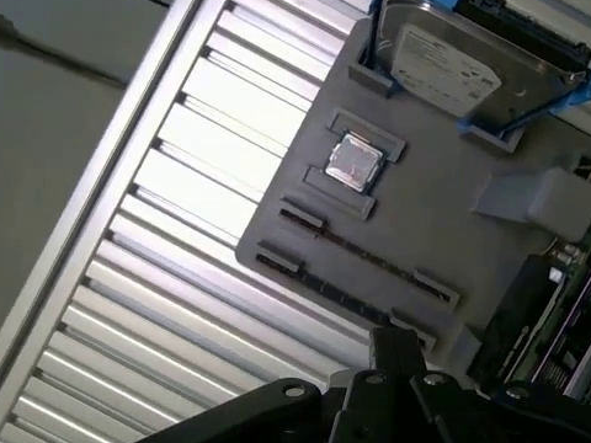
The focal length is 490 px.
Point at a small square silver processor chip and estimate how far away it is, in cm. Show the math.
Pixel: (353, 163)
Opposite edges: (334, 150), (376, 175)
Apparent size = sqrt((376 - 334)^2 + (175 - 150)^2) = 49 px
True size ≈ 3.5 cm
Distance = focal length * true size / apparent size = 490 * 3.5 / 49 = 35.0 cm
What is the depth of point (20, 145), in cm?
112.5
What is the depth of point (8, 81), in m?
1.12
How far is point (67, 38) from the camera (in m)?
1.12
